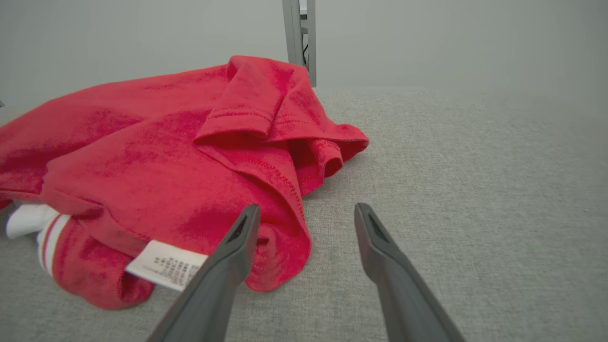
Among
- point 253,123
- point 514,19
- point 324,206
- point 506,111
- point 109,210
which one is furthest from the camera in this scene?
point 514,19

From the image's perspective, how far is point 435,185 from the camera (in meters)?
0.17

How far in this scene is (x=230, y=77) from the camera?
0.20m

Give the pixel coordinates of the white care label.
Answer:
(166,270)

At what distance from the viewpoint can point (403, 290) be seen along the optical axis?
2.61 inches

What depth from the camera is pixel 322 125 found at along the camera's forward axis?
0.16m

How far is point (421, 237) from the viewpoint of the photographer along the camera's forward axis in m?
0.14

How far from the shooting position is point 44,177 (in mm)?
121

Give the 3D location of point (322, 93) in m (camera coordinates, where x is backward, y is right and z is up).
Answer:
(-0.304, 0.025, 0.125)

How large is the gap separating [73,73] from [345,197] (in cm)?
88.2

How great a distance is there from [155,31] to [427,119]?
64.2cm

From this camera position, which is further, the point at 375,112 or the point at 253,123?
the point at 375,112

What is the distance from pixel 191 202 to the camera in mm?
115

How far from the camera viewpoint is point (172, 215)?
0.11 metres

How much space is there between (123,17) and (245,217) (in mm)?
714

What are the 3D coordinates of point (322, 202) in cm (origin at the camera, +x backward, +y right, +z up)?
(-16.2, 1.3, -0.9)

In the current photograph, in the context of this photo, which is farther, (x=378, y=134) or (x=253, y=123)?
(x=378, y=134)

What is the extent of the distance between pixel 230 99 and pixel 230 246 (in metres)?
0.10
